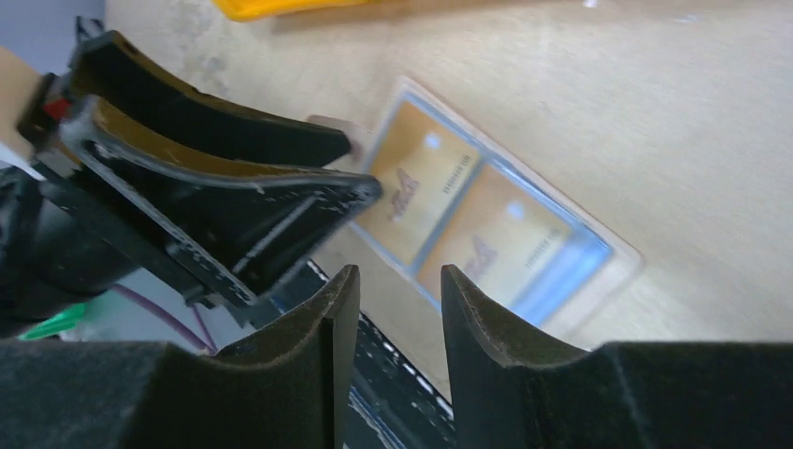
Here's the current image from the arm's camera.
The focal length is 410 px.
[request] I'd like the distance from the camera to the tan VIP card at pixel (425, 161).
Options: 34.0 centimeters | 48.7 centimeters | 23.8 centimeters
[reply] 23.8 centimeters
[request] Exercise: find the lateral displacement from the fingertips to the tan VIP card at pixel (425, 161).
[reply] Right: 1.4 centimeters.
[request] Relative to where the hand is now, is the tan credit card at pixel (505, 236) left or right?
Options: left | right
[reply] right
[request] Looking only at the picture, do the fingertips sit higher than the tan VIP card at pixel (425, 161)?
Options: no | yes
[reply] no
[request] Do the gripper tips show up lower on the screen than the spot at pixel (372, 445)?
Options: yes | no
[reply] no
